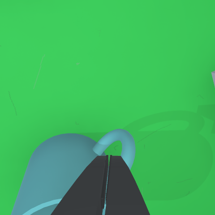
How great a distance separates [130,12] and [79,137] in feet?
0.40

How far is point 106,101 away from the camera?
0.692ft

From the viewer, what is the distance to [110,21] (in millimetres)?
189

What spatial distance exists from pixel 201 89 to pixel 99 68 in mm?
108

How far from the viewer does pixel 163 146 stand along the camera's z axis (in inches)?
9.33

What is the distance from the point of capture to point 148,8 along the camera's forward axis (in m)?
0.19

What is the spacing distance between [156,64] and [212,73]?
0.199ft

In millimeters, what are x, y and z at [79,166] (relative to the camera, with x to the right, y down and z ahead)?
(-21, 43, 163)

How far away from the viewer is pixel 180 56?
208mm

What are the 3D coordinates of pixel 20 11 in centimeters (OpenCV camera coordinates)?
(-6.9, -7.6, 17.7)

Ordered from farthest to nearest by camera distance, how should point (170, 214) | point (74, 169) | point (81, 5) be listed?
point (170, 214) → point (81, 5) → point (74, 169)

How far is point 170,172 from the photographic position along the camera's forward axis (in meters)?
0.25

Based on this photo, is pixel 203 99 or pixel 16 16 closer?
pixel 16 16

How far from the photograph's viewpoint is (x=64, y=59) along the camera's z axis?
0.635ft

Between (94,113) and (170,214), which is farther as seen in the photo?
(170,214)

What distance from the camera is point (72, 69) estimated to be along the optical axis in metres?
0.20

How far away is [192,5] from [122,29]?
0.07 m

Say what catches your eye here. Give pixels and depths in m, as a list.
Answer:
- mug [63,168]: 0.159 m
